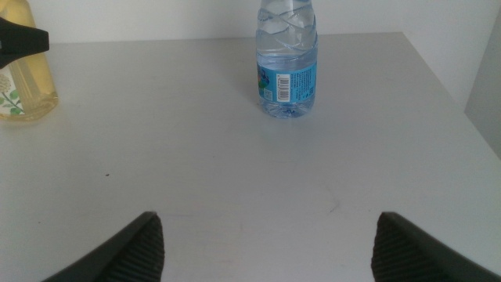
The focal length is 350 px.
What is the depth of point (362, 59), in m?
0.531
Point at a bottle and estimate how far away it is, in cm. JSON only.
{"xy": [286, 34], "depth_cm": 35.5}
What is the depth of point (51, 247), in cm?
27.8
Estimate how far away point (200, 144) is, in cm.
37.9
